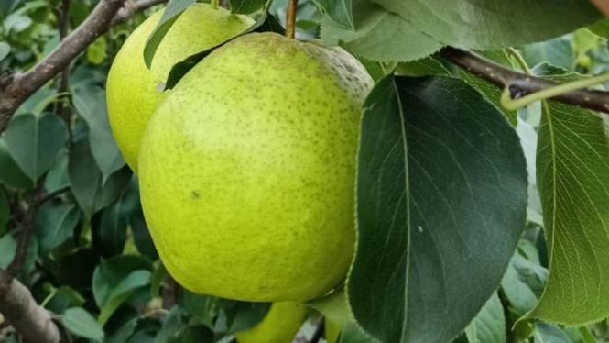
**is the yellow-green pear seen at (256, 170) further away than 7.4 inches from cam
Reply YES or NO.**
YES

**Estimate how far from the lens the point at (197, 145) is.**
41.7 centimeters

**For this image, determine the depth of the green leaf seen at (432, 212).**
40.6 centimeters

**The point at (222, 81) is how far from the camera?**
42.9 centimeters

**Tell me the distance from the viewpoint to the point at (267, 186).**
40.8 centimeters

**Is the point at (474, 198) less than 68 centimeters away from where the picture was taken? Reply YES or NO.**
YES

